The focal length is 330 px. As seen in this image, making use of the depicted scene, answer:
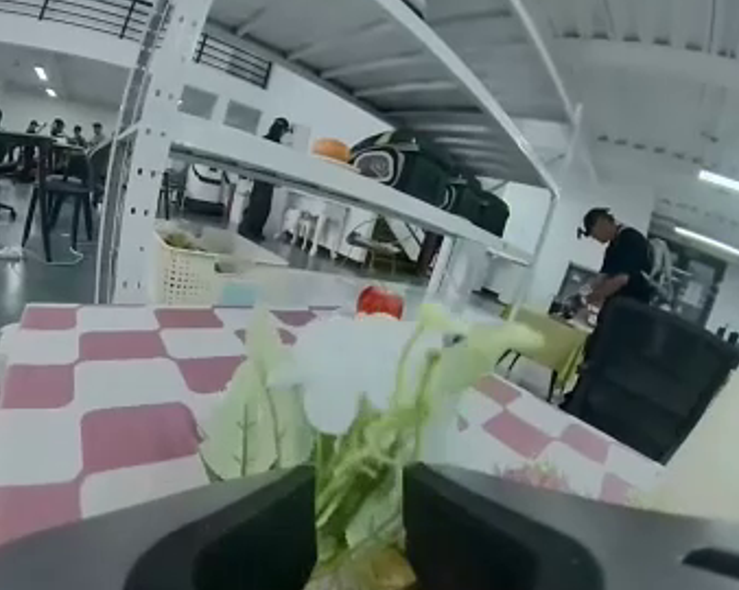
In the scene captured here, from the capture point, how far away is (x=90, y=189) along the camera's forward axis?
181.4 centimetres

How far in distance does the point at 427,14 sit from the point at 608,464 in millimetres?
1599

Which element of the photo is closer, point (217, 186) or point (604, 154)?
point (604, 154)

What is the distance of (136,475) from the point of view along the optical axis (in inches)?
6.34

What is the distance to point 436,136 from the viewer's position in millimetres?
1560

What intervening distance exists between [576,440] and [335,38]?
1.113 meters

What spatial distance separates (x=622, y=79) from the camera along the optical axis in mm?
2292

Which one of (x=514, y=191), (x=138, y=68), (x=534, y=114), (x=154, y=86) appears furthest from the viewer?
(x=514, y=191)

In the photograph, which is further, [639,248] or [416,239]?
[416,239]

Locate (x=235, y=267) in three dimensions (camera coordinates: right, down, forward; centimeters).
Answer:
(-25.0, -5.2, 58.7)

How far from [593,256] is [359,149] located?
503.2cm

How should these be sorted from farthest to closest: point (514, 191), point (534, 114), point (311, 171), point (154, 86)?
point (514, 191) > point (534, 114) > point (311, 171) > point (154, 86)

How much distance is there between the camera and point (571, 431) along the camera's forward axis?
1.253 ft

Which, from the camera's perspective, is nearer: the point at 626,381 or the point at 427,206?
the point at 427,206

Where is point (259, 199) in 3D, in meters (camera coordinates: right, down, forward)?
(-1.688, -1.478, 4.840)

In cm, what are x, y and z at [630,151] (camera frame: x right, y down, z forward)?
(338.5, -188.4, 348.7)

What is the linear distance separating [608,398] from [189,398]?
1.425 metres

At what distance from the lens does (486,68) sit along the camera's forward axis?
1442 millimetres

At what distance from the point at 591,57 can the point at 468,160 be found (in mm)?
1664

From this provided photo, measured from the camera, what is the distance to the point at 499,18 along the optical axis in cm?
101.0

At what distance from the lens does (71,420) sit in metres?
0.176

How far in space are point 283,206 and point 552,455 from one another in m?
5.048

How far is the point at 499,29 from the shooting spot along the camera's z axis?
3.552ft
